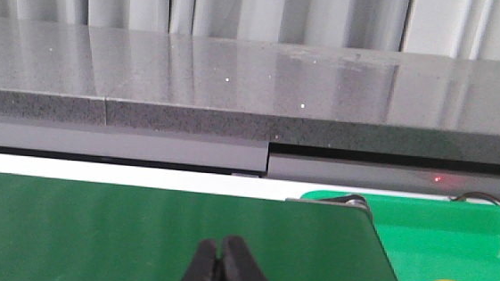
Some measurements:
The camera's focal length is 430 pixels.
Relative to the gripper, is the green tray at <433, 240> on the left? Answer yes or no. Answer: No
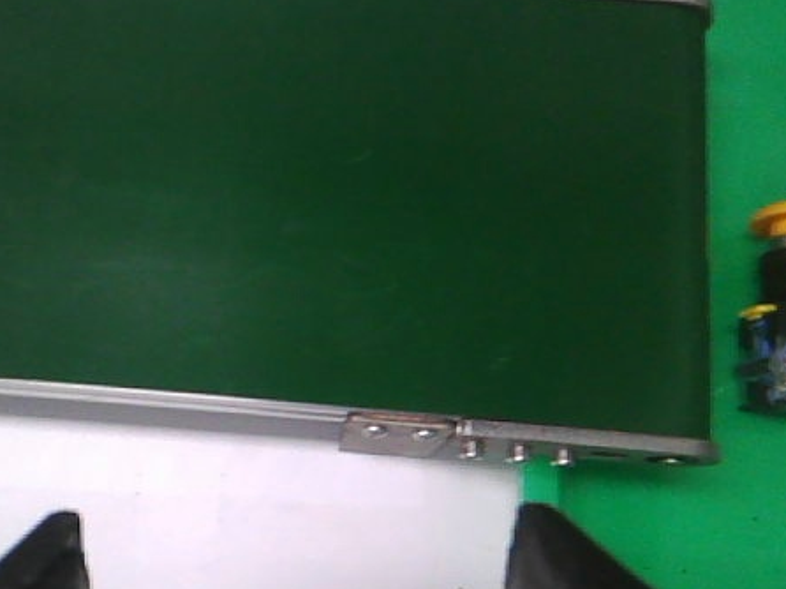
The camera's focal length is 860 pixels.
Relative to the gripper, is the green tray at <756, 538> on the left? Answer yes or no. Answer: No
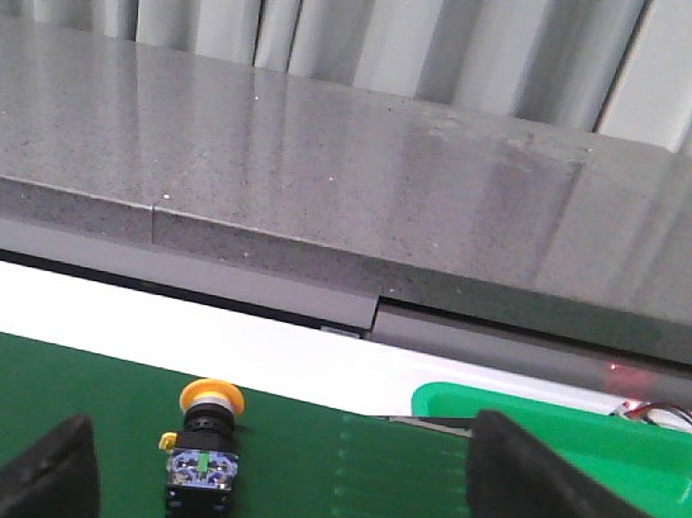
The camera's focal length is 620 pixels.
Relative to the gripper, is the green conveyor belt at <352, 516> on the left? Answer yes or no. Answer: No
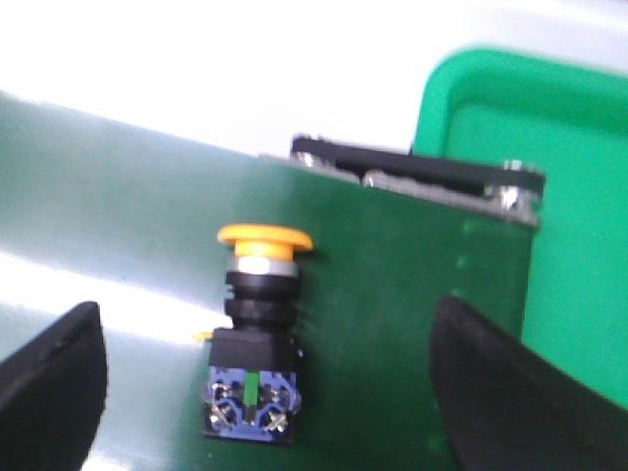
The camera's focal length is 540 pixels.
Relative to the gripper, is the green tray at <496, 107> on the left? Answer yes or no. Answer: No
